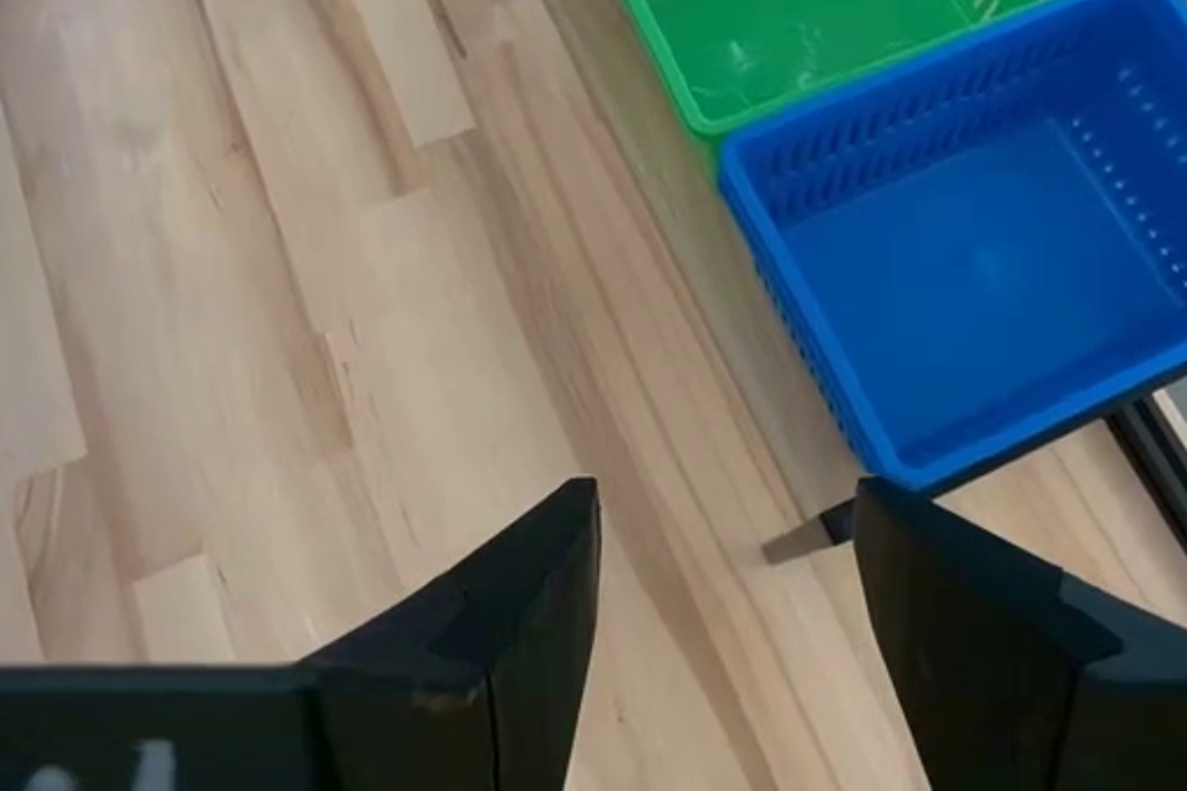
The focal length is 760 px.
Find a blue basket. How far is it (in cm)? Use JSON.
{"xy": [1041, 218], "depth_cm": 27.5}
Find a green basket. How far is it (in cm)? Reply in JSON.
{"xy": [768, 24], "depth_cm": 31.3}
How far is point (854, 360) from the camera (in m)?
0.262
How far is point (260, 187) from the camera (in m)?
0.466
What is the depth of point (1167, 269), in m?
0.266
